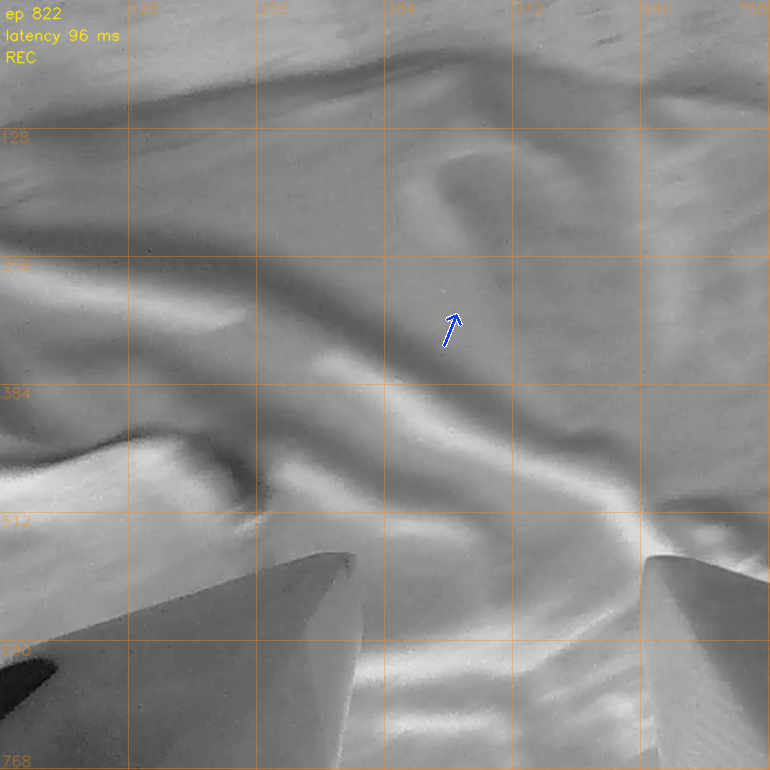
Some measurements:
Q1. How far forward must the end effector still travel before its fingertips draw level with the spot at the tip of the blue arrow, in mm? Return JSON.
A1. {"estimate_mm": 115}

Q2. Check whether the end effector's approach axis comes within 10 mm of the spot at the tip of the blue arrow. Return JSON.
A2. {"estimate": false}

